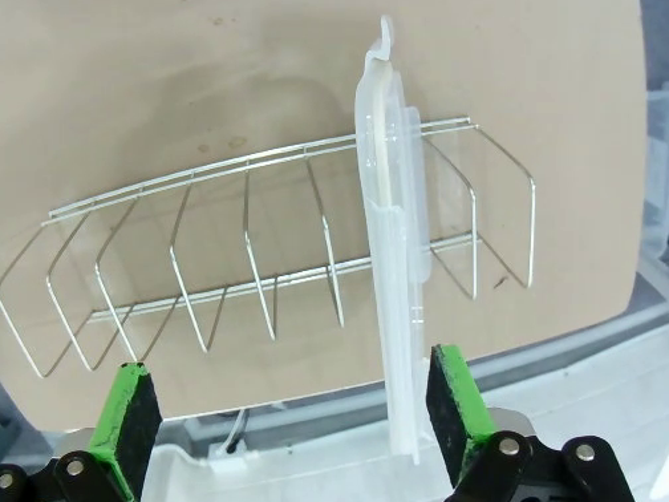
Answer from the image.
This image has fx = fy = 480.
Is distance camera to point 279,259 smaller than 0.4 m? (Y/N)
Y
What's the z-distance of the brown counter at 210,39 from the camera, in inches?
I'd estimate 10.8 in.
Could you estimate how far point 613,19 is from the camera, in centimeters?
It's 28.1 cm away.
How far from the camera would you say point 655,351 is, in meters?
Its depth is about 1.521 m.
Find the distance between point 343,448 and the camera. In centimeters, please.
160.8 cm.
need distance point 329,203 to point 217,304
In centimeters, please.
It comes to 11.5 cm.
